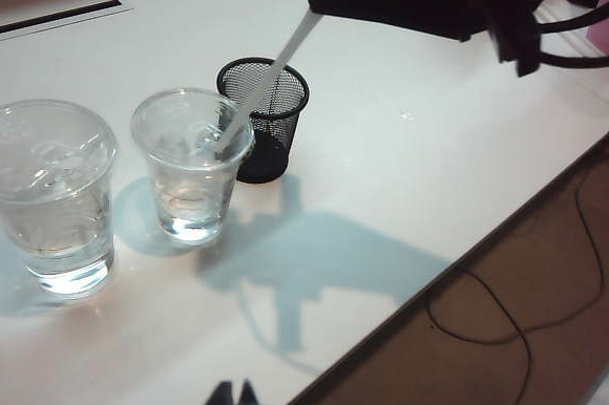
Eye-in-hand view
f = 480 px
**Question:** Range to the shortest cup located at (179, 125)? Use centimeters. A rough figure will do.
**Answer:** About 38 cm from the camera.

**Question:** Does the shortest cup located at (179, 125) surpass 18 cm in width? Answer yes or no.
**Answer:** no

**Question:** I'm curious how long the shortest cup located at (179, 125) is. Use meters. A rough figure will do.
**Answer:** Approximately 0.14 m.

